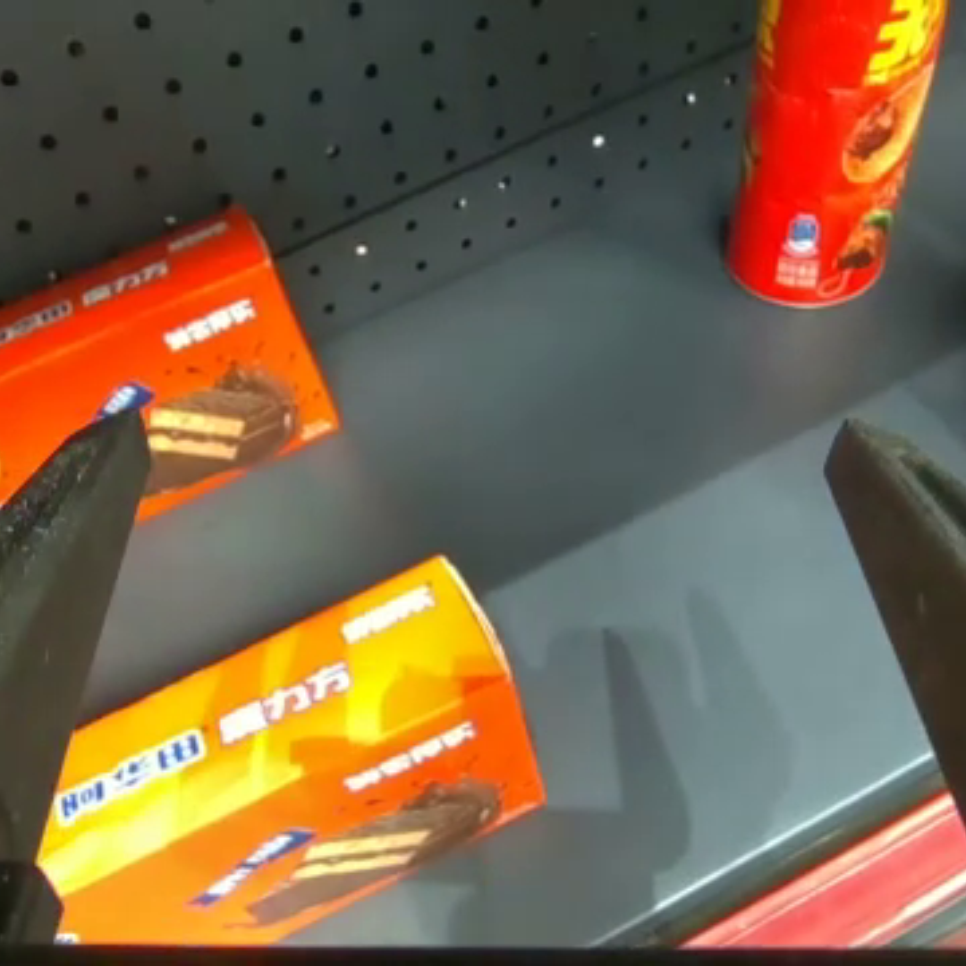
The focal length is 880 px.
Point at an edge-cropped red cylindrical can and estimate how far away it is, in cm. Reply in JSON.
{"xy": [843, 49], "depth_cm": 30.1}
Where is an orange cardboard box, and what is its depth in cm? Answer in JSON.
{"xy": [315, 766], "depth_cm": 20.8}
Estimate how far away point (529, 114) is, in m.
0.402
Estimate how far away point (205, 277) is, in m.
0.330
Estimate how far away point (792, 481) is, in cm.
33.8
